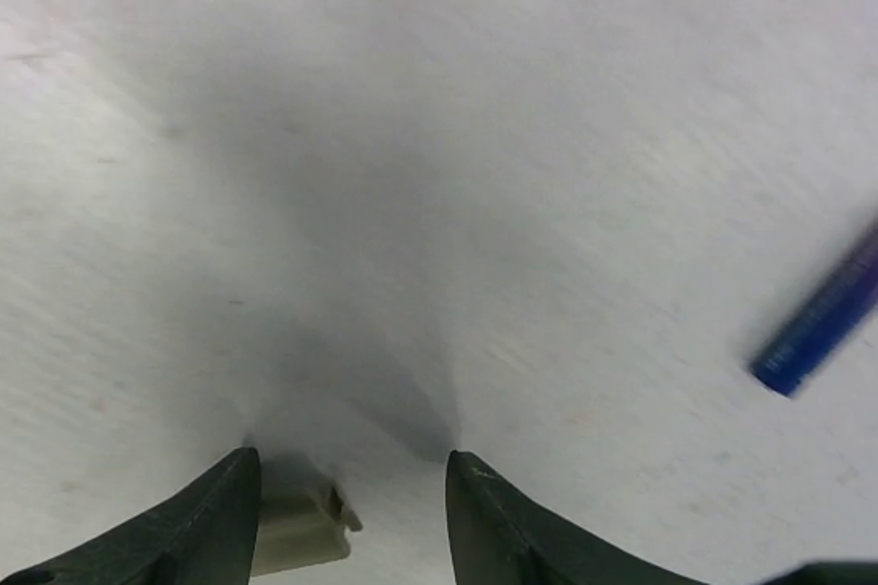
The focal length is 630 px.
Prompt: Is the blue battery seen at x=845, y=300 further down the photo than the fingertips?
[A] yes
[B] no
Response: B

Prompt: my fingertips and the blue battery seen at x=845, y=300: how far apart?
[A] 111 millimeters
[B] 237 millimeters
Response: A

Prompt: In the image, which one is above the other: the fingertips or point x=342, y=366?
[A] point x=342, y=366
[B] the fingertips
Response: A

